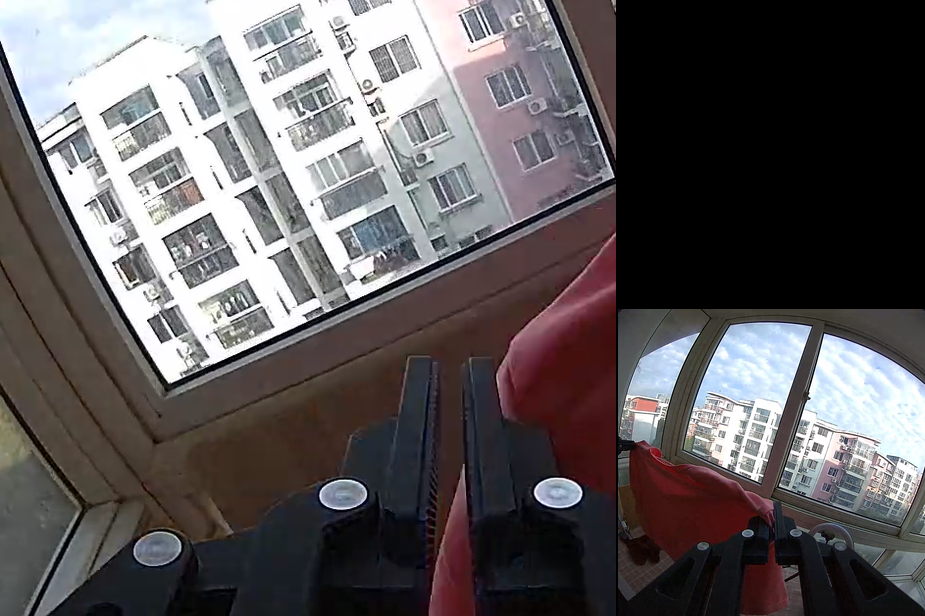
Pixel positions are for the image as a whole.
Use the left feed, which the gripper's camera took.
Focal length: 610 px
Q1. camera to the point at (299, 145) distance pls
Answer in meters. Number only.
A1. 0.495

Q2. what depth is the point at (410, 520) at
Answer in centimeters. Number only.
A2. 8.0

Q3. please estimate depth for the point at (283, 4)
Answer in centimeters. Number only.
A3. 44.8

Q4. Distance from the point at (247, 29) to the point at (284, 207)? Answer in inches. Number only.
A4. 6.1

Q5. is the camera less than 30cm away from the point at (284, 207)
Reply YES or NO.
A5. NO

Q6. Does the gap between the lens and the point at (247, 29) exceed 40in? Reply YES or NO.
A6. NO

